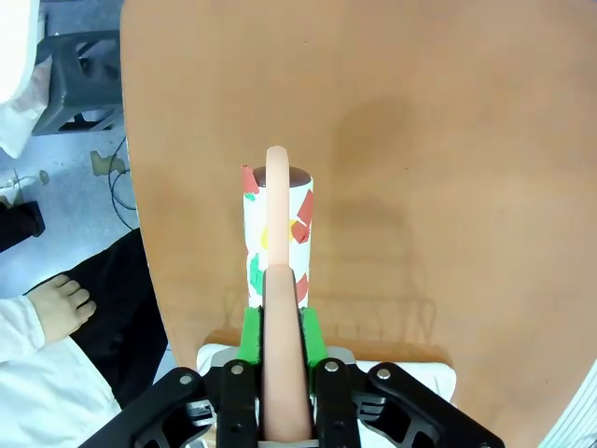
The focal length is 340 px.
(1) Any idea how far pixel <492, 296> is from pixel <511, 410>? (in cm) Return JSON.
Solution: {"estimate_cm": 21.2}
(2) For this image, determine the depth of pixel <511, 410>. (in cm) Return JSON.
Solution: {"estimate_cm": 35.4}
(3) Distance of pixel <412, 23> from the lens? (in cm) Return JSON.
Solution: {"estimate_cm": 22.2}
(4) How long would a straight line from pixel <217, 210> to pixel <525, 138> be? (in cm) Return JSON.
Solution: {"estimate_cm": 29.7}
